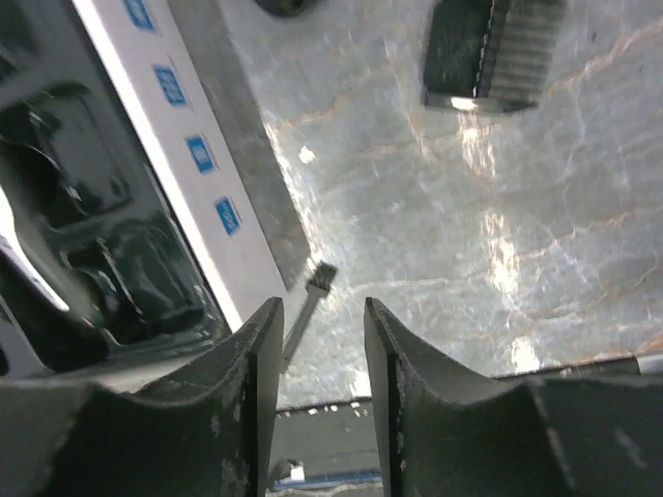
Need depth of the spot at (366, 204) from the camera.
I'd say 20.6 cm.
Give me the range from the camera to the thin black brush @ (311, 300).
Its depth is about 23.1 cm.
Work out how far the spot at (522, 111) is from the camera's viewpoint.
About 17.8 cm from the camera.
